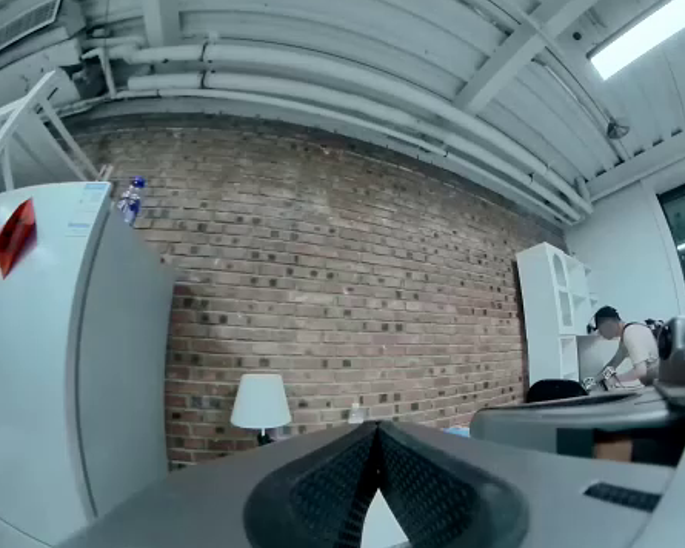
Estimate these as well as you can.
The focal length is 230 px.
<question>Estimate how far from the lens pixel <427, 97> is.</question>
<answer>113.7 centimeters</answer>
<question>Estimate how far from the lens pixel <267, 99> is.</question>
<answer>113.8 centimeters</answer>
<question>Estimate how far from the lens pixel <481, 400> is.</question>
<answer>112.5 centimeters</answer>
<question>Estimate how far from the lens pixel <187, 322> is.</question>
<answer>89.6 centimeters</answer>
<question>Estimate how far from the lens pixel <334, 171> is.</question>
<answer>133.3 centimeters</answer>
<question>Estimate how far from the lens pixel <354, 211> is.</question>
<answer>128.2 centimeters</answer>
